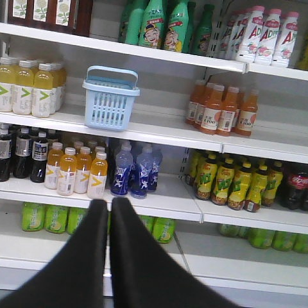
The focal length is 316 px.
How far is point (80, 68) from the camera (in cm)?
141.6
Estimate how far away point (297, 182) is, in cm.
138.7
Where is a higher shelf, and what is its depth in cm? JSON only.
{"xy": [168, 132], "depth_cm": 121.8}
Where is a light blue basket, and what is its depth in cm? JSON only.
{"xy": [105, 109], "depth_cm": 108.0}
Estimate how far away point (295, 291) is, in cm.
130.7
